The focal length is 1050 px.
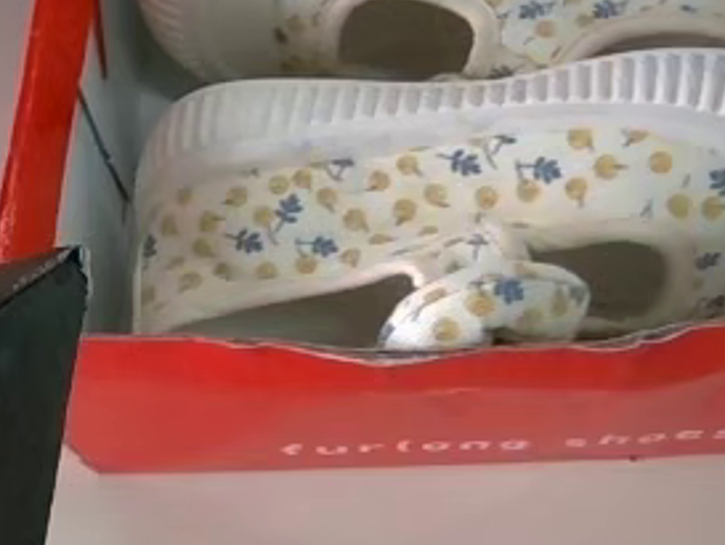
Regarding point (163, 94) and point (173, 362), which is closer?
point (173, 362)

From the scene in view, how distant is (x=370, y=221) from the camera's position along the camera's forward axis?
194 mm

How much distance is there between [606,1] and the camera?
0.744ft

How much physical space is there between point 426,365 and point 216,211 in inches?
2.23

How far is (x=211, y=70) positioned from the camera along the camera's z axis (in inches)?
9.24

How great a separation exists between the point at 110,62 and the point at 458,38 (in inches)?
3.05

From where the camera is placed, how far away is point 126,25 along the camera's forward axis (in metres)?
0.244

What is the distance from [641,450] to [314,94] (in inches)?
3.97

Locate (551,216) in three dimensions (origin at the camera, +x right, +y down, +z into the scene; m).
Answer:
(0.034, -0.010, 0.192)

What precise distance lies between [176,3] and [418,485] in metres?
0.116

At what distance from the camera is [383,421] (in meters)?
0.196

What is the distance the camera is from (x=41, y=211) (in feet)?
0.641

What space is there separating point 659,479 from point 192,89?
0.460 feet

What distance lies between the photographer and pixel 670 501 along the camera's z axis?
0.223 metres

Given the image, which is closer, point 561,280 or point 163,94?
point 561,280

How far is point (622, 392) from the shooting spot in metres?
0.184

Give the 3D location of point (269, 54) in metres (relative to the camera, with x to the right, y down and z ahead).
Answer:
(-0.021, -0.048, 0.231)

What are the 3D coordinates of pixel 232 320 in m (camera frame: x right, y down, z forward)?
(-0.024, 0.009, 0.198)

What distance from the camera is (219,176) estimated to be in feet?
0.668

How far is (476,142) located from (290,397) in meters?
0.059
